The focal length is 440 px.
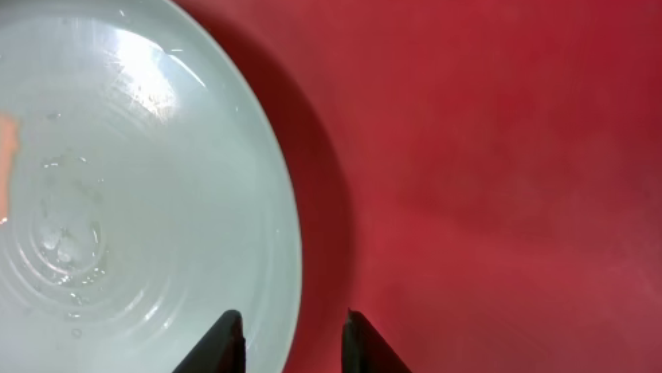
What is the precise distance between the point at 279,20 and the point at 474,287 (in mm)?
104

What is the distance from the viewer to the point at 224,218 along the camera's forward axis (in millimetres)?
142

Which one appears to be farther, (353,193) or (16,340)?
(16,340)

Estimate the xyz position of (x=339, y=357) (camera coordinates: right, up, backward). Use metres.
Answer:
(0.002, -0.058, -0.150)

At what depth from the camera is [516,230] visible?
13.7 cm

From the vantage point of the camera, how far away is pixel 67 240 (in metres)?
0.153

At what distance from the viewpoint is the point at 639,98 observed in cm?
12.8

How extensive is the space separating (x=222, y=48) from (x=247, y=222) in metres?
0.055

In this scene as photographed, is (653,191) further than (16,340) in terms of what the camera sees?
No

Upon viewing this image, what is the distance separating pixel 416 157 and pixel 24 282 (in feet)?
0.499

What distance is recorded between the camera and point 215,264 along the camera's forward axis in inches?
5.70

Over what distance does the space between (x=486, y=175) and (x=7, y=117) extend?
0.168 meters

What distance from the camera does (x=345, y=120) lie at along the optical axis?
138 mm

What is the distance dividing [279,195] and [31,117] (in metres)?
0.098

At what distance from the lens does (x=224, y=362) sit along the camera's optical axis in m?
0.071

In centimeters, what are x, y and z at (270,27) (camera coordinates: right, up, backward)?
(-1.9, 5.1, -13.6)

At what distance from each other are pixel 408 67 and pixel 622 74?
5.8 centimetres

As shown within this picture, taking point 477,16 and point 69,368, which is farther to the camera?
point 69,368

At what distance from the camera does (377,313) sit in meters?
0.146

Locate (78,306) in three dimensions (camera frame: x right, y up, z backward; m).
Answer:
(-0.095, -0.045, -0.156)

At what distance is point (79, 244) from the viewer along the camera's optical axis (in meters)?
0.153
